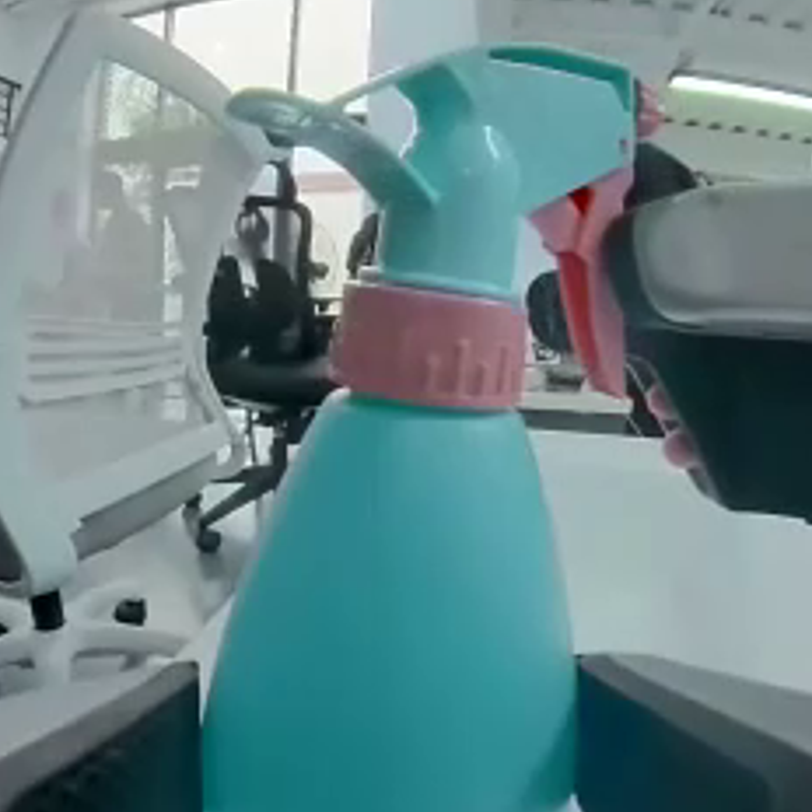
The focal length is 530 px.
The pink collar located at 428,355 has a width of 14 mm.
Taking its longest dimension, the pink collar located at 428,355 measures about 26 mm.
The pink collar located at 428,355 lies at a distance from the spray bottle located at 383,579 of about 29 mm.
